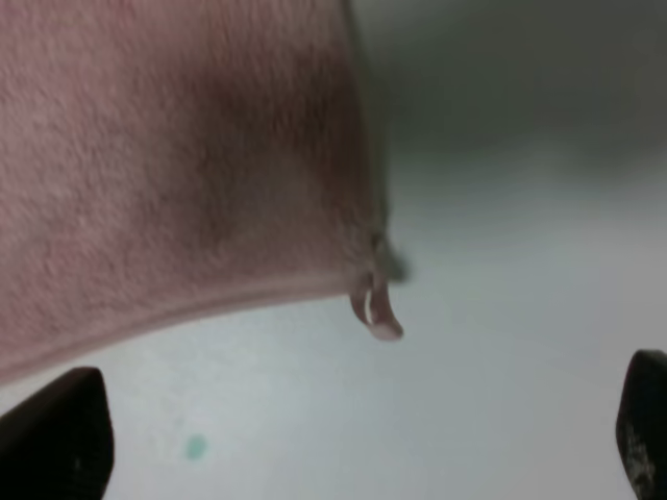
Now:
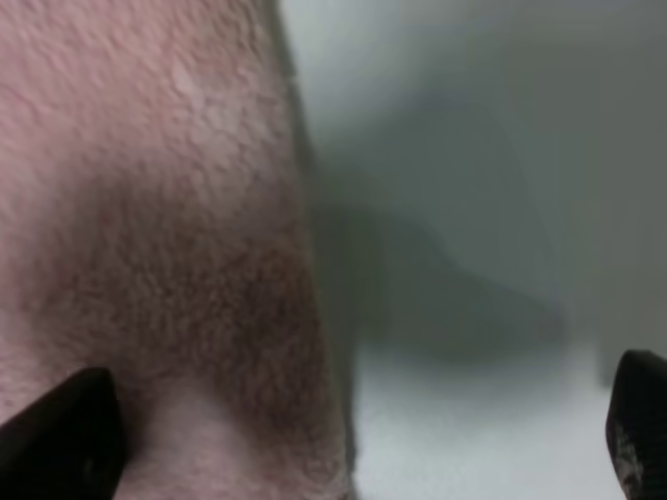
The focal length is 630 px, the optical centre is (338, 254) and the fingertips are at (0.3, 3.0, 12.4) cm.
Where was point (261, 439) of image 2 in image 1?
[326, 182]
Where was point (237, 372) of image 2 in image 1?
[309, 135]
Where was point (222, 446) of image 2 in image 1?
[300, 192]
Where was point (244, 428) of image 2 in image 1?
[314, 175]
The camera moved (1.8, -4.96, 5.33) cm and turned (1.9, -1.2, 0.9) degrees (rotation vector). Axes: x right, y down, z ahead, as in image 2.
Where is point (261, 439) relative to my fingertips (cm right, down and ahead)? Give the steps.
Match in image 1: (326, 182)
Lens distortion: small
Without the rotation = (326, 182) rotated by (-1.9, 1.2, -0.9) degrees = (338, 203)
Disparity in y = 203 - 439 = -236 px
Pixels from centre = 203 - 254 = -51 px
Depth = (focal length * move down - pixels from centre * move ahead) / disparity = (630 * (-4.96) - (-51) * 5.33) / (-236) = (-3124.8 - (-271.83)) / (-236) = -2852.97 / (-236) = 12.1 cm
Right of the camera = (x - centre x) * depth / focal length = (261 - 338) * 12.1 / 630 = -1.5 cm
Down from the camera = (y - centre y) * depth / focal length = (439 - 254) * 12.1 / 630 = 3.6 cm
From the fingertips = (right, down, depth) - fingertips = (-1.5, 3.6, 12.1) - (0.3, 3.0, 12.4) = (-1.8, 0.6, -0.3) cm
Between the fingers? yes
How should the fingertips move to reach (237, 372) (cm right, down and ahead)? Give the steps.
Match in image 1: (309, 135)
Lens distortion: small
Without the rotation = (309, 135) rotated by (-1.9, 1.2, -0.9) degrees = (321, 157)
Disparity in y = 157 - 372 = -215 px
Pixels from centre = 157 - 254 = -97 px
Depth = (focal length * move down - pixels from centre * move ahead) / disparity = (630 * (-4.96) - (-97) * 5.33) / (-215) = (-3124.8 - (-517.01)) / (-215) = -2607.79 / (-215) = 12.1 cm
Right of the camera = (x - centre x) * depth / focal length = (237 - 338) * 12.1 / 630 = -1.9 cm
Down from the camera = (y - centre y) * depth / focal length = (372 - 254) * 12.1 / 630 = 2.3 cm
From the fingertips = (right, down, depth) - fingertips = (-1.9, 2.3, 12.1) - (0.3, 3.0, 12.4) = (-2.2, -0.7, -0.3) cm
Between the fingers? maybe
